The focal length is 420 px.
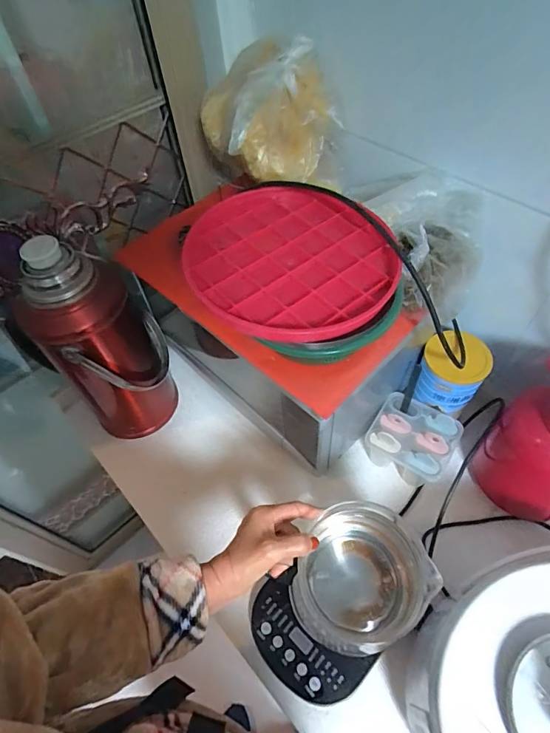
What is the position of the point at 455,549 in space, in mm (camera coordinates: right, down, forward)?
(275, 280, 641)

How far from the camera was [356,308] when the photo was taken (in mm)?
460

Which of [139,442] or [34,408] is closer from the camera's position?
[139,442]

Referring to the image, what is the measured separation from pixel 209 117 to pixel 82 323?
1.264ft

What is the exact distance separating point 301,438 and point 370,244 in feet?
0.999

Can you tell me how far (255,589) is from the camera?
61.0 cm

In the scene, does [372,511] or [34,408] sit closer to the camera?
[372,511]

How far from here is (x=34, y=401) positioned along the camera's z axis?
1.529 m

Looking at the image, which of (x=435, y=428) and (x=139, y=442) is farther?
(x=139, y=442)

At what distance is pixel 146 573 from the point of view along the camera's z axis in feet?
1.327

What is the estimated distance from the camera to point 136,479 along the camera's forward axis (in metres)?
0.745

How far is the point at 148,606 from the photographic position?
0.386 meters

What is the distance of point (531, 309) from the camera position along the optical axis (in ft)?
2.118

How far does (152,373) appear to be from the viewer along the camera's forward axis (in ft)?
2.440

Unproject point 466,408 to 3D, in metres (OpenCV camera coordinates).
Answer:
(0.344, 0.076, 0.753)

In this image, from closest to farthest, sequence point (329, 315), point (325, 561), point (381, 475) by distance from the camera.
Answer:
point (329, 315) < point (325, 561) < point (381, 475)

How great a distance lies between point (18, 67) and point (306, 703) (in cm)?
92.3

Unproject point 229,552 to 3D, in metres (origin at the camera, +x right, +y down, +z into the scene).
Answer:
(-0.049, 0.201, 0.452)

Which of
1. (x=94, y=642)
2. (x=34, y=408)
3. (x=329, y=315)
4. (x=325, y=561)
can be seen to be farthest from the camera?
(x=34, y=408)

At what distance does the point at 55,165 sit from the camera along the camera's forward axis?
69.2 centimetres

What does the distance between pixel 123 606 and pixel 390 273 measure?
0.439m

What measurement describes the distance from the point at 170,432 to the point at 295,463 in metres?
0.247

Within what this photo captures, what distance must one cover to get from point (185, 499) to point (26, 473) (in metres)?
1.213
